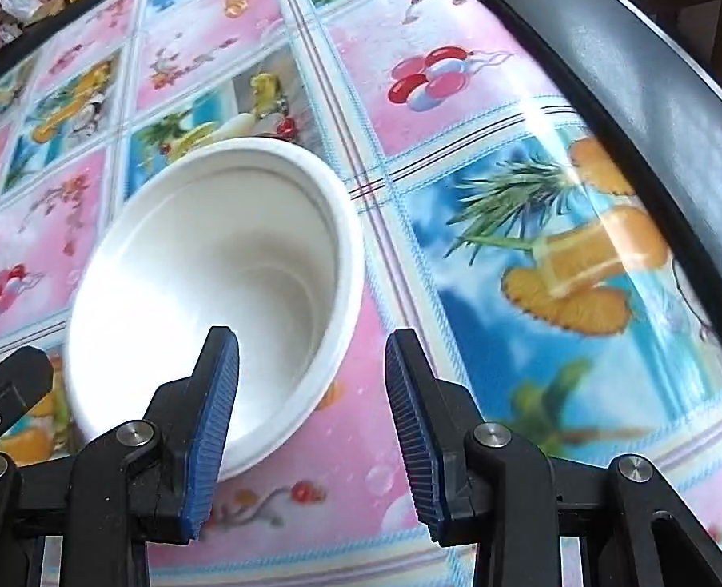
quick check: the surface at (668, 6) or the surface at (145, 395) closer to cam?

The surface at (145, 395).

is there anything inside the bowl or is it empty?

the bowl looks empty.

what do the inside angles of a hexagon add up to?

720 degrees

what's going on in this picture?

a black gripper with blue-lined fingers is held open over the rim of a white bowl on a colorful fruit-print tablecloth.

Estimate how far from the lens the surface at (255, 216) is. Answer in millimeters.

About 195 mm.

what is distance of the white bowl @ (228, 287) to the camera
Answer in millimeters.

About 210 mm.

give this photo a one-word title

reaching

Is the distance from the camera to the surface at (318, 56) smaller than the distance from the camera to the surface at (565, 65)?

No.

